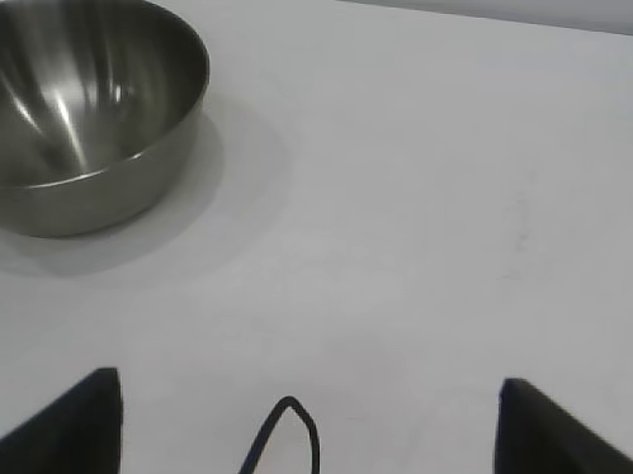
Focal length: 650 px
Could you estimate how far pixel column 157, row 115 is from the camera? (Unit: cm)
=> Approx. 39.7 centimeters.
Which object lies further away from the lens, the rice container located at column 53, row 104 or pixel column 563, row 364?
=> The rice container located at column 53, row 104.
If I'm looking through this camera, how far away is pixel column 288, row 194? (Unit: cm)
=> Approx. 37.7 centimeters.
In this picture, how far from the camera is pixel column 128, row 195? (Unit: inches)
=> Approx. 12.7 inches.
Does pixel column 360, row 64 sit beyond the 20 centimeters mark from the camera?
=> Yes.
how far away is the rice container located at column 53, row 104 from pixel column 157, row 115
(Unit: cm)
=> Approx. 6.6 centimeters.
